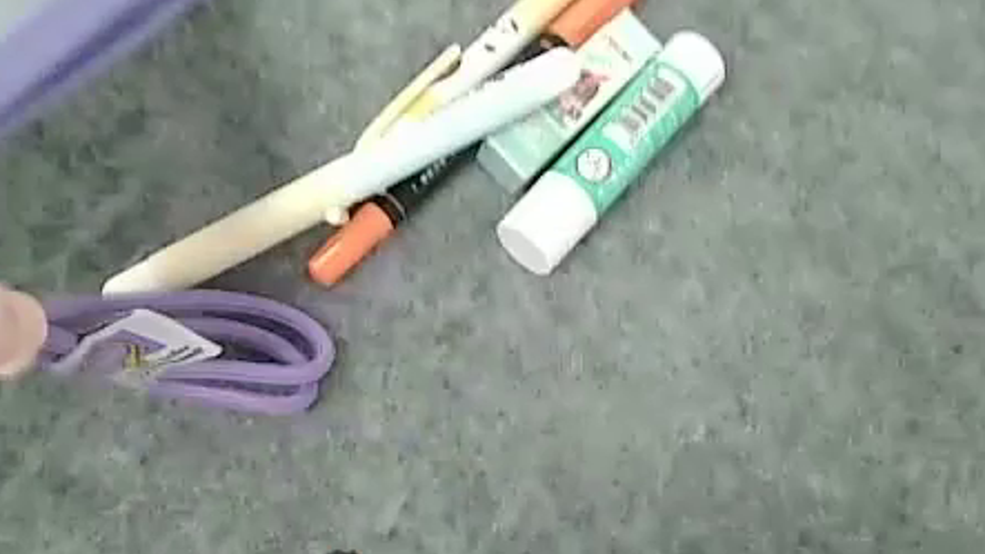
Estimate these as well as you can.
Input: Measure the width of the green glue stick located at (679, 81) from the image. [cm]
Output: 1.9 cm
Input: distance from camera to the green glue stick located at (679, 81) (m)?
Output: 0.288 m
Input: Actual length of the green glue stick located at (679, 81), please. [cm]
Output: 8.5 cm
